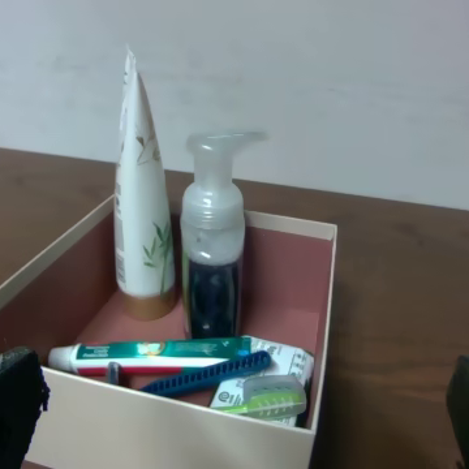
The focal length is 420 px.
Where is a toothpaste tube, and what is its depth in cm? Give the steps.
Pixel: (175, 356)
Opposite edges: (48, 361), (249, 353)
Size in pixels = sqrt((249 - 48)**2 + (361 - 353)**2) = 201 px
Actual size ~ 13.7 cm
Distance from the camera = focal length * actual size / size in pixels = 420 * 13.7 / 201 = 28.6 cm
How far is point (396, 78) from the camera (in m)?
0.501
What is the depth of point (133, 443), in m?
0.195
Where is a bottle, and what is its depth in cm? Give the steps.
Pixel: (213, 228)
Opposite edges: (181, 231), (244, 236)
Size in pixels = sqrt((244 - 181)**2 + (236 - 231)**2) = 63 px
Actual size ~ 4.1 cm
Distance from the camera = focal length * actual size / size in pixels = 420 * 4.1 / 63 = 27.3 cm
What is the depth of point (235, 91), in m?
0.553
